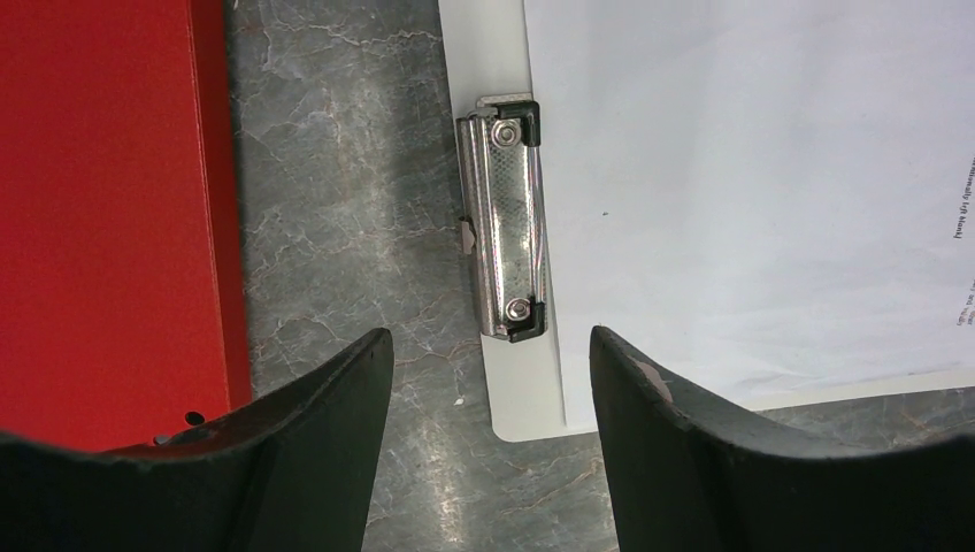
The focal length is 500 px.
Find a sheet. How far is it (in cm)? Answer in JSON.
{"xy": [760, 129], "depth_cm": 18.6}
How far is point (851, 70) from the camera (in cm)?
17.9
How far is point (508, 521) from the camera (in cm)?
27.0
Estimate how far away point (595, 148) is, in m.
0.19
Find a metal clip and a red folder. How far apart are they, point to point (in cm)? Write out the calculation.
Metal clip: pixel (499, 132), depth ≈ 18.0 cm
Red folder: pixel (123, 327), depth ≈ 18.5 cm
Difference across the image ≈ 15.8 cm
Depth difference = 18.5 − 18.0 = 0.5 cm
Distance = √(difference across the image² + depth difference²) = √(15.8² + 0.5²) = 15.8 cm
